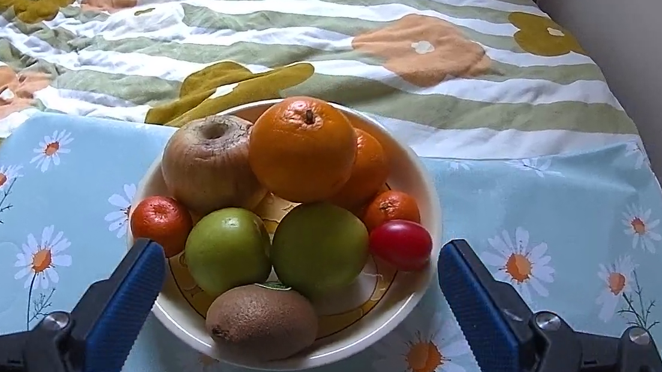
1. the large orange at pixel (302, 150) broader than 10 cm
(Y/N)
N
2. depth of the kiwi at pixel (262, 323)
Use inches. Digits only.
6.2
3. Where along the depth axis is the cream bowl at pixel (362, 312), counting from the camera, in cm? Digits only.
20.0
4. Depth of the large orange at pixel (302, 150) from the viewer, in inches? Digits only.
7.2
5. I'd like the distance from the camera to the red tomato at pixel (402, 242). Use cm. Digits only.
18.6
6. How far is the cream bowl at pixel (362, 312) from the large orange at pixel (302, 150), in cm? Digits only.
10.5
